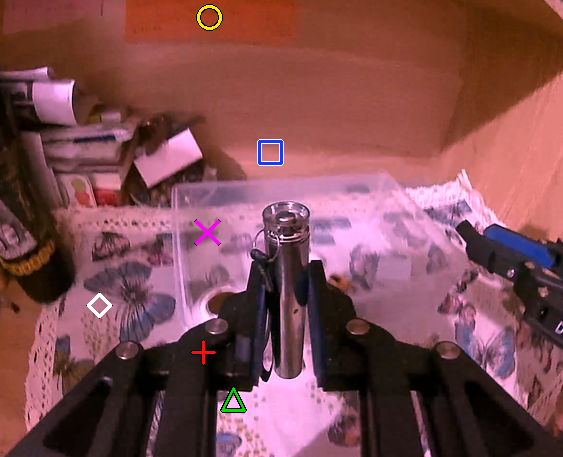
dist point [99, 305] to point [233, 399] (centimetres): 14.7
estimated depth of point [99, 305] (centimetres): 23.3
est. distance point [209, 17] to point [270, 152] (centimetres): 20.5
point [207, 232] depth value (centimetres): 33.2
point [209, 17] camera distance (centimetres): 26.3
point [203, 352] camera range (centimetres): 7.2
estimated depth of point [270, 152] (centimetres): 40.9
